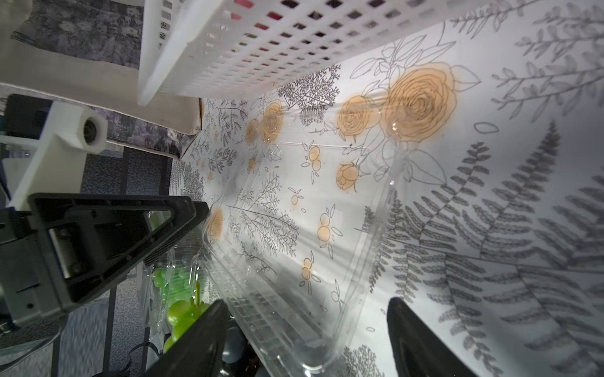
Query: Given a maximum fingertip travel of 30cm, is the white basket seen at (227, 49) out of reach of the gripper? True or false?
Result: False
Query: Can you tell me if the white basket seen at (227, 49) is right or left of the leaf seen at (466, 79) in this shot?
Result: Left
Query: So the gripper's too close to the leaf — which way should it move in the image, up or down?
Result: Down
Query: Say the robot moves its gripper 3cm forward in the direction it's pointing. Would the fingertips end up past where they'd be level with the leaf? True or false?
Result: False
